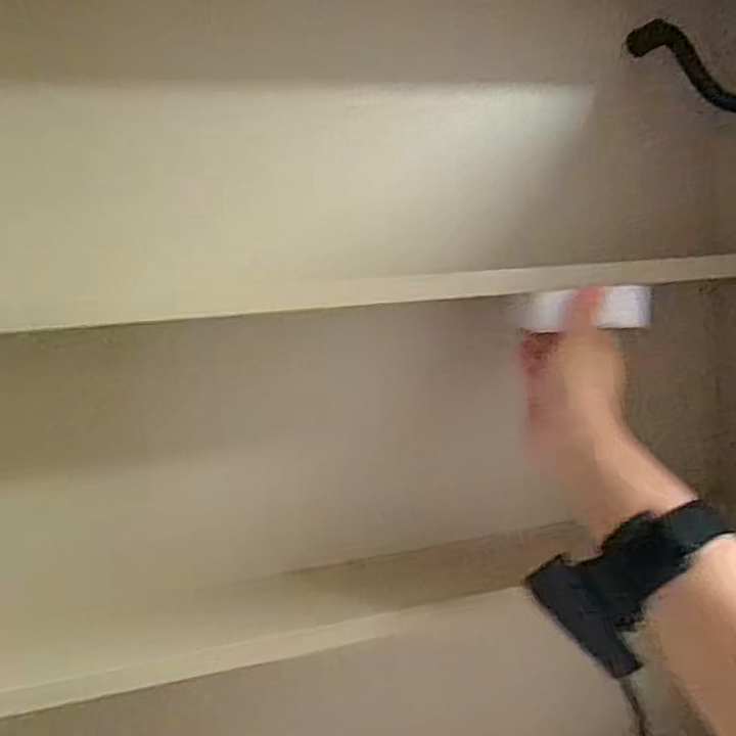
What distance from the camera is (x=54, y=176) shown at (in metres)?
0.532

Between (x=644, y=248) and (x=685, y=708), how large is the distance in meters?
0.364

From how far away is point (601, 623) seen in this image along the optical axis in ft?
1.258

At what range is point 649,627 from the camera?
0.364 meters

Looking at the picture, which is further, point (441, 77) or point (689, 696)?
point (441, 77)

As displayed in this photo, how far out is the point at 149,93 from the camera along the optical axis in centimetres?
54.7

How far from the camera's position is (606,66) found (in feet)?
1.790

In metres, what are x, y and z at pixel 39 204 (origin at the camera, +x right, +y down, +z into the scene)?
(-0.255, -0.127, 0.529)

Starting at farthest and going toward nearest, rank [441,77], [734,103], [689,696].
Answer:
[441,77] > [734,103] > [689,696]

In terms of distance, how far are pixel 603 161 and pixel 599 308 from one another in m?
0.186

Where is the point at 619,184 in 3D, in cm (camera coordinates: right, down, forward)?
(21.2, -15.4, 57.3)

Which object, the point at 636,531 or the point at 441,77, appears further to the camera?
the point at 441,77

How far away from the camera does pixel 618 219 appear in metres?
0.581

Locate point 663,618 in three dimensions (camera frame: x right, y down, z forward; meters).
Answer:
(0.155, 0.132, 0.358)

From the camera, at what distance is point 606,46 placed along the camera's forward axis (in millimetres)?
539

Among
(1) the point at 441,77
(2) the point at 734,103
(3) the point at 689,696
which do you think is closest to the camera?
(3) the point at 689,696

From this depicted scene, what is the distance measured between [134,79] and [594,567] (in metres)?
0.488

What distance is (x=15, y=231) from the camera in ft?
1.711

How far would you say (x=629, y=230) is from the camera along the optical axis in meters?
0.579

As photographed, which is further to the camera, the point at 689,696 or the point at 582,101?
the point at 582,101

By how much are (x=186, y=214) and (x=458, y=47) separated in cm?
26.7

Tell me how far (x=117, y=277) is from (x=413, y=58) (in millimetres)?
308

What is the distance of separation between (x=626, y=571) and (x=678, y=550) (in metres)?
0.033
